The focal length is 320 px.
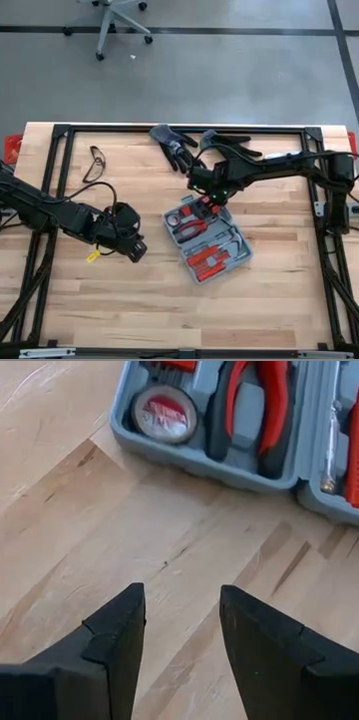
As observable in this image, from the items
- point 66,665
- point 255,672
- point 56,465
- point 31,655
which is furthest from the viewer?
point 56,465

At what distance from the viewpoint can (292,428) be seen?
220mm

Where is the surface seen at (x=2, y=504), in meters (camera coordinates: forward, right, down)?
(0.176, -0.101, -0.021)

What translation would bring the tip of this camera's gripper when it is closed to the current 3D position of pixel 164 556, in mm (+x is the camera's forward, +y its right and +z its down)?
(87, -10, -10)

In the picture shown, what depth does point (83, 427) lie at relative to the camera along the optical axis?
200 mm

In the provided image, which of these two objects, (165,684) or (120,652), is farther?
(165,684)

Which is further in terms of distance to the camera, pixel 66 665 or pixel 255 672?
pixel 255 672

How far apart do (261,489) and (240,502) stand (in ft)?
0.06

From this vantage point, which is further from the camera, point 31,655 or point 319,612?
point 319,612

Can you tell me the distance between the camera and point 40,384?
0.20 meters

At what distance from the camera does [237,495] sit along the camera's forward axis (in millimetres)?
221

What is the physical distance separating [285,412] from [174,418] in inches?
2.96

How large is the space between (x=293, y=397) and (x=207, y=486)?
0.08 metres

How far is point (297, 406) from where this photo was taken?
0.736 ft

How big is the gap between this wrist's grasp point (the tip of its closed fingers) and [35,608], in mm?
100

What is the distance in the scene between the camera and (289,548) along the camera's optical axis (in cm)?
22.3

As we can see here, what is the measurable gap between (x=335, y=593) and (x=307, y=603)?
2.3cm

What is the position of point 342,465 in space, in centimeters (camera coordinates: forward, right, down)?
(22.3, 10.7, -5.0)

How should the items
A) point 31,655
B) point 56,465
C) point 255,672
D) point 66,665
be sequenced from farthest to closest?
point 56,465 > point 31,655 > point 255,672 > point 66,665

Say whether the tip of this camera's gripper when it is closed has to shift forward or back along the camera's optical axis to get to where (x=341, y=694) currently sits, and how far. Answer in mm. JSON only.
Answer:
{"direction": "back", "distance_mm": 60}

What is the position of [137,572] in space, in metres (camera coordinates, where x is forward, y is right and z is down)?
(0.190, -0.025, 0.019)

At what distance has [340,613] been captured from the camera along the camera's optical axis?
22.3 cm

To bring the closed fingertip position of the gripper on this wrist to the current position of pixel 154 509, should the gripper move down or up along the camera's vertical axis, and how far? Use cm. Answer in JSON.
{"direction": "up", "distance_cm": 3.9}

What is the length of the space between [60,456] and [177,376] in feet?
0.30

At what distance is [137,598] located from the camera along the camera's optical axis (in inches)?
3.71

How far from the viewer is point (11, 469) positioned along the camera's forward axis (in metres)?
0.18

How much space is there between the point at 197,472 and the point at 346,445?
0.11 meters
